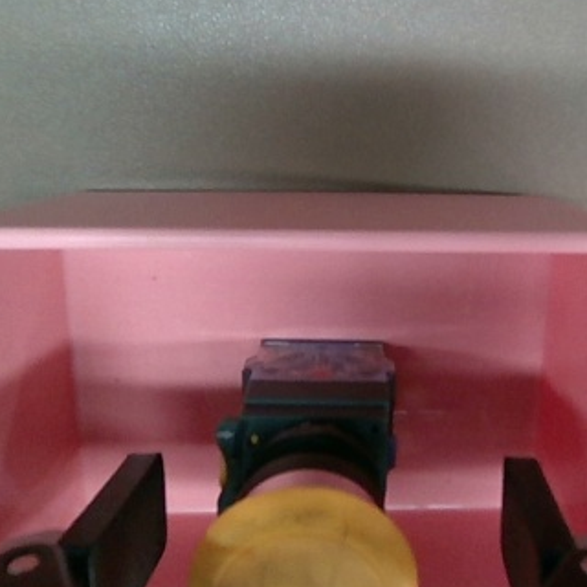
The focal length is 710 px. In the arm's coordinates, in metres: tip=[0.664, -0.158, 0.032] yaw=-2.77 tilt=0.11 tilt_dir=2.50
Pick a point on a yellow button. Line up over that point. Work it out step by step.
Yellow button: at (305, 584)
Where the gripper would land: (339, 486)
Offset right in the image ~ -0.006 m
Offset up in the image ~ 0.012 m (measured in the arm's xy plane; from this camera angle, the point appears below the landing spot)
Image right, in the arm's axes = (cos(yaw), sin(yaw)) = (cos(-2.77), sin(-2.77)) = (-0.932, -0.363)
Image up, in the arm's axes = (-sin(yaw), cos(yaw)) = (0.363, -0.932)
Move = offset right * image right + offset up * image up = -0.006 * (-0.932, -0.363) + 0.012 * (0.363, -0.932) = (0.010, -0.009) m
New position = tip + move = (0.664, -0.158) + (0.010, -0.009) = (0.674, -0.167) m
Distance to move = sqrt(0.010**2 + (-0.009)**2) = 0.013 m
Lined up before moving (within 0.02 m)? 0.013 < 0.02, so yes
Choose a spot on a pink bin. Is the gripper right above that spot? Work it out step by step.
Pink bin: at (272, 235)
Where the gripper would land: (339, 486)
Offset right in the image ~ -0.009 m
Offset up in the image ~ 0.068 m
Image right, in the arm's axes = (cos(yaw), sin(yaw)) = (cos(-2.77), sin(-2.77)) = (-0.932, -0.363)
Image up, in the arm's axes = (-sin(yaw), cos(yaw)) = (0.363, -0.932)
Move = offset right * image right + offset up * image up = -0.009 * (-0.932, -0.363) + 0.068 * (0.363, -0.932) = (0.033, -0.060) m
New position = tip + move = (0.664, -0.158) + (0.033, -0.060) = (0.697, -0.218) m
Distance to move = sqrt(0.033**2 + (-0.060)**2) = 0.068 m
Lined up (within 0.02 m)? 0.068 >= 0.02, so no
